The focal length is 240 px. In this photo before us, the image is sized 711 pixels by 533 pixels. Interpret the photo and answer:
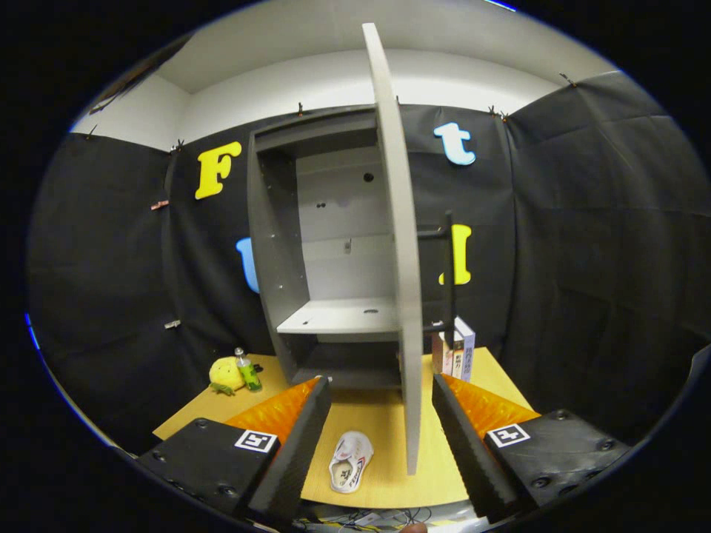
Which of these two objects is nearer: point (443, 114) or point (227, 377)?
point (227, 377)

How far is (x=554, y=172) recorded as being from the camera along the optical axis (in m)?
0.69

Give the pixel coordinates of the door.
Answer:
[398,244]

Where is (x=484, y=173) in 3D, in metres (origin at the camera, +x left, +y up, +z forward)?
(-0.581, 0.504, 0.931)

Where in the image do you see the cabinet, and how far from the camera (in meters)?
[315,244], 0.834 meters

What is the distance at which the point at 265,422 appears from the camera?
0.08 metres

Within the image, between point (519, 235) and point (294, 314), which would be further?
point (519, 235)

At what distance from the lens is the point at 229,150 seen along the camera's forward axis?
0.90 m

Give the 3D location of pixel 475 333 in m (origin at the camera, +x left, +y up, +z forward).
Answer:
(-0.575, -0.373, 1.033)

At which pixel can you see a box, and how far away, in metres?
(456, 355), 0.615 metres

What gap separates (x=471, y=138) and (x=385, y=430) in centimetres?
134.8

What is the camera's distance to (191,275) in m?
0.97

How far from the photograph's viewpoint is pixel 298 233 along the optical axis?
811mm

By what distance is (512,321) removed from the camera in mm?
1003

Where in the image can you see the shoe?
[350, 461]

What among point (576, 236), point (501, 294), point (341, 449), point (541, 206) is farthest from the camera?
point (501, 294)

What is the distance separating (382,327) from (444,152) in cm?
90.9

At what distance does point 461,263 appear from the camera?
996mm

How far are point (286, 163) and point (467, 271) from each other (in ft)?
2.93

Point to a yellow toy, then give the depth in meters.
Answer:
[224, 374], 0.690 meters

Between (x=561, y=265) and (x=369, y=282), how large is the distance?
0.81m

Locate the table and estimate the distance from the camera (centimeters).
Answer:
(381, 414), 54.1 centimeters

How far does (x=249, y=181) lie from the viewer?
0.54 m
